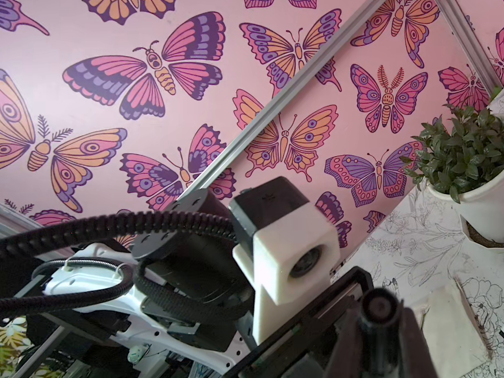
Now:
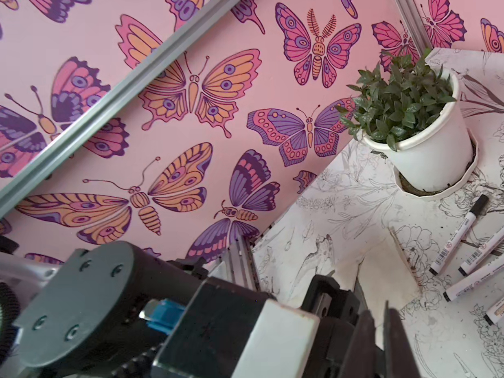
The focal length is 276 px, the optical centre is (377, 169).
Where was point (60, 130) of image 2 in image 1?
[192, 178]
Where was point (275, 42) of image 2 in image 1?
[350, 97]
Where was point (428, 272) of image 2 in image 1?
[498, 334]
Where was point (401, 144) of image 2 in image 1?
[464, 196]
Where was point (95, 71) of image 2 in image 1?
[217, 133]
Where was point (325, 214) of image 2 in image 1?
[391, 257]
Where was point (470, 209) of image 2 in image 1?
out of view
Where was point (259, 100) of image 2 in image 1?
[335, 148]
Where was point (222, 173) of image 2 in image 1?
hidden
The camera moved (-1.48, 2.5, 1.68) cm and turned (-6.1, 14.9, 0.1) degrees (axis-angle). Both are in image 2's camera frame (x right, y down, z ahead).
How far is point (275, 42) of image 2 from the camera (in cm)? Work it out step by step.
Match in image 1: (350, 97)
Lens distortion: small, but non-square pixels can throw off triangulation
Depth ~ 62.7 cm
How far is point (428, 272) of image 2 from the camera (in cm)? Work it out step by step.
Match in image 1: (498, 334)
Lens distortion: small, but non-square pixels can throw off triangulation
Depth ~ 41.2 cm
